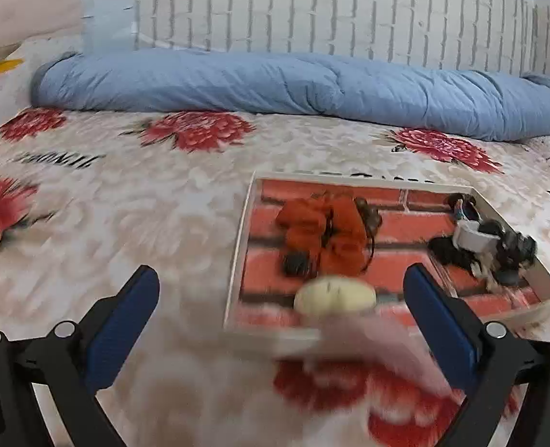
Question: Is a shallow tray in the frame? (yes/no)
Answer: Yes

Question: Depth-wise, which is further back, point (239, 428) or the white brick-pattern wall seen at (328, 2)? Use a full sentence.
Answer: Between point (239, 428) and the white brick-pattern wall seen at (328, 2), the greater distance from the camera belongs to the white brick-pattern wall seen at (328, 2).

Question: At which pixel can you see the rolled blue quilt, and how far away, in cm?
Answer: (304, 88), 68.8 cm

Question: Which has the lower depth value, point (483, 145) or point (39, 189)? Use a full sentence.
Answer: In the comparison between point (483, 145) and point (39, 189), the closer to the camera is point (39, 189).

